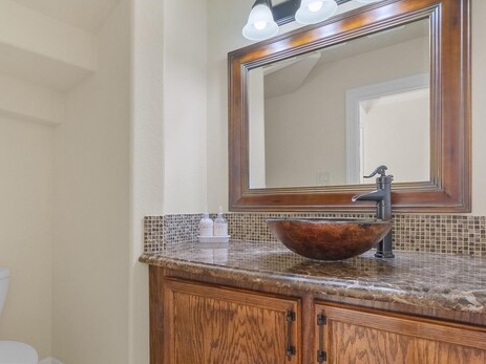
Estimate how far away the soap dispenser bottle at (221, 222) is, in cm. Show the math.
Opposite edges: (220, 207), (220, 237)
Physical span: about 15.2 cm
Span in pixels = 237 - 207 = 30 px
Focal length: about 290 px
Distance = focal length * physical span / span in pixels = 290 * 15.2 / 30 = 146.9 cm
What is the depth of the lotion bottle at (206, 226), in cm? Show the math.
Opposite edges: (206, 213), (206, 237)
Physical span: about 12.1 cm
Span in pixels = 237 - 213 = 24 px
Distance = focal length * physical span / span in pixels = 290 * 12.1 / 24 = 146.2 cm
